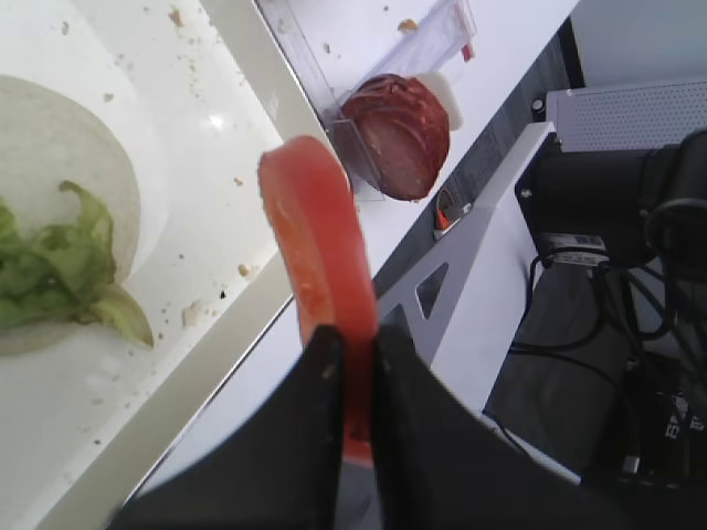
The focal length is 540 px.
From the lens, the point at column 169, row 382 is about 25 cm away.
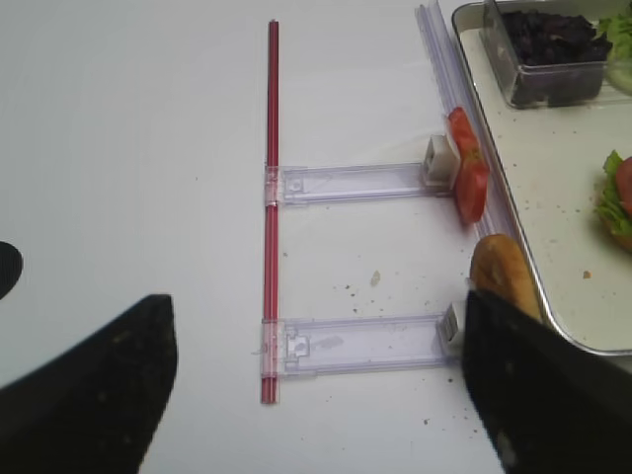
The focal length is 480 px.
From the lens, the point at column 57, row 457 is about 7 cm away.
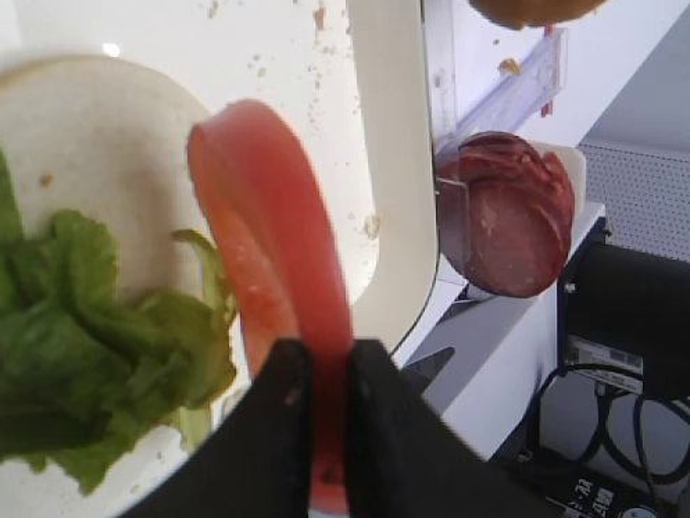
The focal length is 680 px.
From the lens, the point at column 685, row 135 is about 189 cm away.
